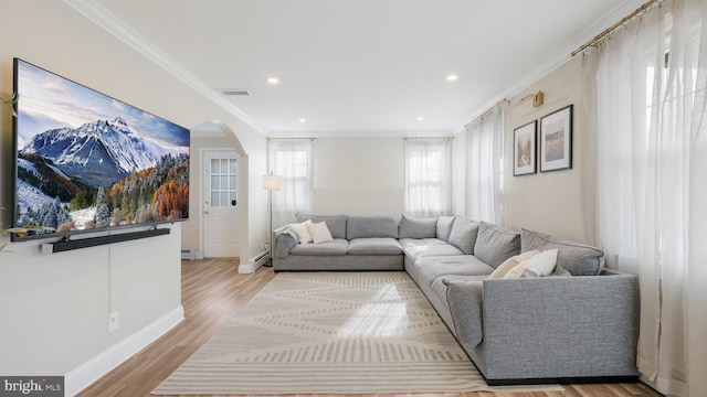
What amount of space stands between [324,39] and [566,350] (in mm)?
2819

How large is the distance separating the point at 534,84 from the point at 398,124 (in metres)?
2.33

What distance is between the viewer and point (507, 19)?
6.88 ft

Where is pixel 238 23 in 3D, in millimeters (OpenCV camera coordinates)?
(-851, -1291, 2156)

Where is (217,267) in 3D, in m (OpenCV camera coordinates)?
(-2.35, 1.19, 5.04)

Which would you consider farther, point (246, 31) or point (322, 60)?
point (322, 60)

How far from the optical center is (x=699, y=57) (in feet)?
5.09

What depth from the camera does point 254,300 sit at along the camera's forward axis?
11.3 feet

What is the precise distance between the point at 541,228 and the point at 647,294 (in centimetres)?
124

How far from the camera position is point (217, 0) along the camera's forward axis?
1901 mm

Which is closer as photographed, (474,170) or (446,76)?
(446,76)

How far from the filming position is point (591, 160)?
7.45 ft

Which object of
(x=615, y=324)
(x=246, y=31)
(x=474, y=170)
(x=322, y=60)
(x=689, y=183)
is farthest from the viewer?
(x=474, y=170)

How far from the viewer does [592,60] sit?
7.38 ft

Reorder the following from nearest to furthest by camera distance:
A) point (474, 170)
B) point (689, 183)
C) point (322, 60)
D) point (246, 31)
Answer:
point (689, 183), point (246, 31), point (322, 60), point (474, 170)

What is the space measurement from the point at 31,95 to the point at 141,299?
1635 mm

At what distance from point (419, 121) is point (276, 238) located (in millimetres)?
3102

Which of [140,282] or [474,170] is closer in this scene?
[140,282]

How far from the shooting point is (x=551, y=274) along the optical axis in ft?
6.89

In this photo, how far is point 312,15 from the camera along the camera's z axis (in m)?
2.06

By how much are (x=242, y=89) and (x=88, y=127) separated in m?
1.93

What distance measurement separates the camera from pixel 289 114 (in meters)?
4.57

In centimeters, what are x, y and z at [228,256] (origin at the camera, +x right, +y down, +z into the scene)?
(-249, 115, 581)
